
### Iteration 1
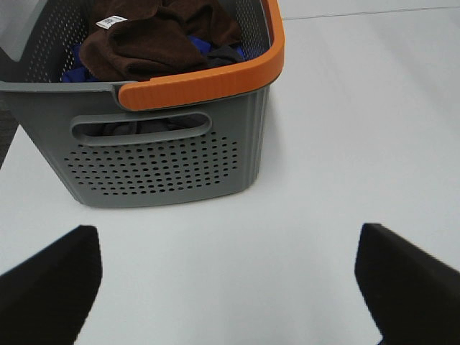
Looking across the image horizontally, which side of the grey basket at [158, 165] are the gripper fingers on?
Right.

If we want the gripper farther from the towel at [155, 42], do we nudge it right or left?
Right.


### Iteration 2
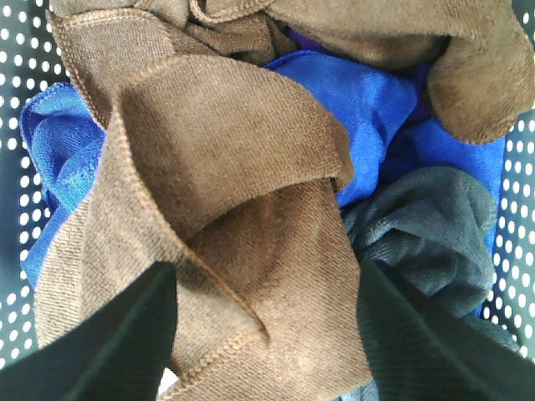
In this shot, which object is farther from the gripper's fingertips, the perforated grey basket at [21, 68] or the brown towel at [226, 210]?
The perforated grey basket.

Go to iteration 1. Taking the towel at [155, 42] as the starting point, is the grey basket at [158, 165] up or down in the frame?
Down.

